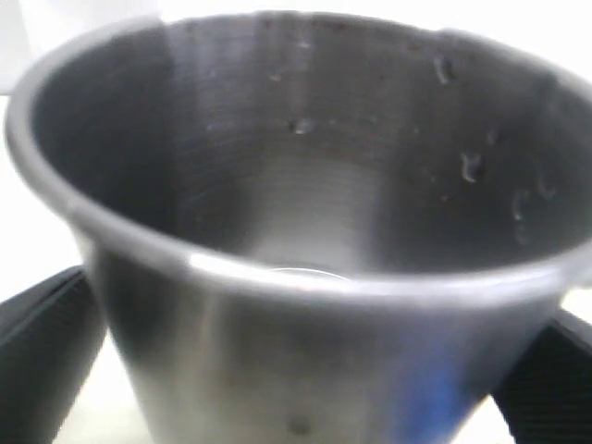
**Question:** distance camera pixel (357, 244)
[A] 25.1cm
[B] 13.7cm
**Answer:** [B]

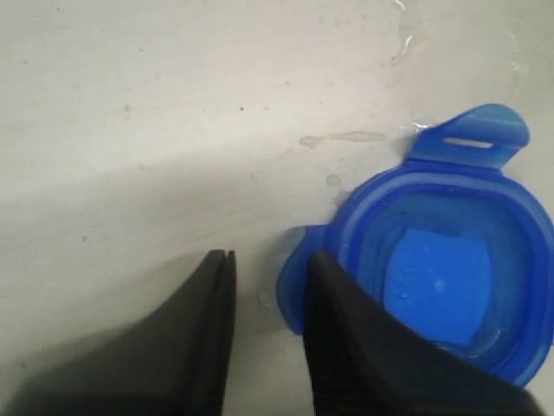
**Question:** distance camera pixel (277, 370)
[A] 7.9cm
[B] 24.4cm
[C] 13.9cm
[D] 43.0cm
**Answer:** [C]

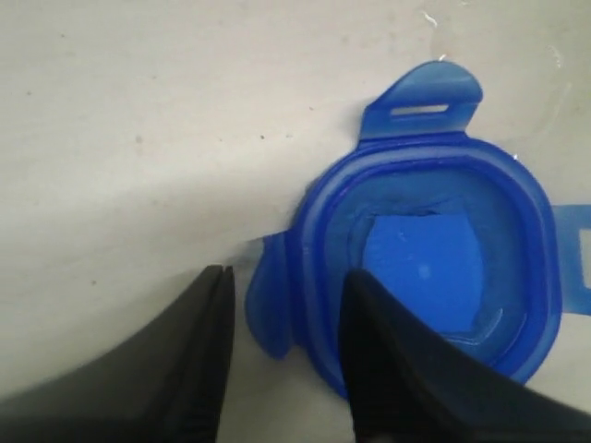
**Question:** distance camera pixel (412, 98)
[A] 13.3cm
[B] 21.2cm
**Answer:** [A]

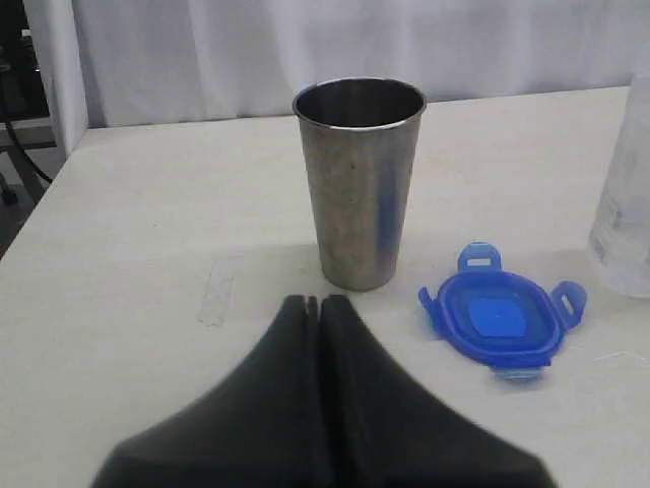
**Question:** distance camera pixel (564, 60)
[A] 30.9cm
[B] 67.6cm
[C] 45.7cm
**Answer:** [B]

